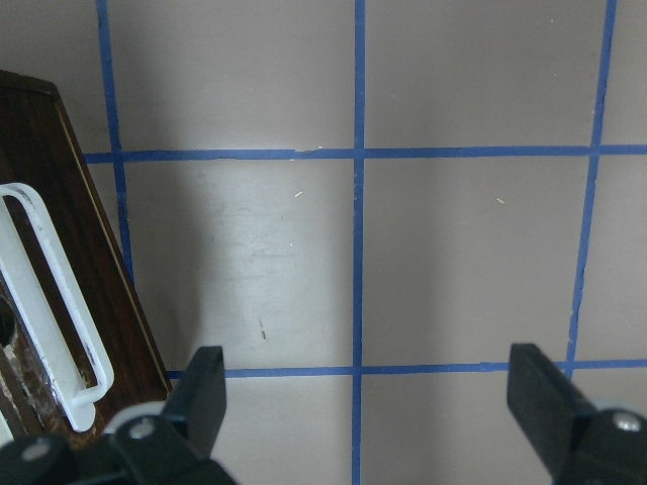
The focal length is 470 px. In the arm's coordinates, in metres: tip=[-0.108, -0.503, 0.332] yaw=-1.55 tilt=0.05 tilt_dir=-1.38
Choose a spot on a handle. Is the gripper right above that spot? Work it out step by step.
Handle: pixel (77, 398)
Spot straight below the gripper: (335, 215)
Offset right in the image ~ -0.194 m
Offset up in the image ~ -0.107 m
Image right, in the arm's axes = (cos(yaw), sin(yaw)) = (cos(-1.55), sin(-1.55)) = (0.021, -1.000)
Image up, in the arm's axes = (-sin(yaw), cos(yaw)) = (1.000, 0.021)
Move = offset right * image right + offset up * image up = -0.194 * (0.021, -1.000) + (-0.107) * (1.000, 0.021) = (-0.111, 0.192) m
New position = tip + move = (-0.108, -0.503) + (-0.111, 0.192) = (-0.219, -0.311) m
Length of the move = sqrt((-0.111)**2 + 0.192**2) = 0.222 m
Lined up (within 0.02 m)? 0.222 >= 0.02, so no
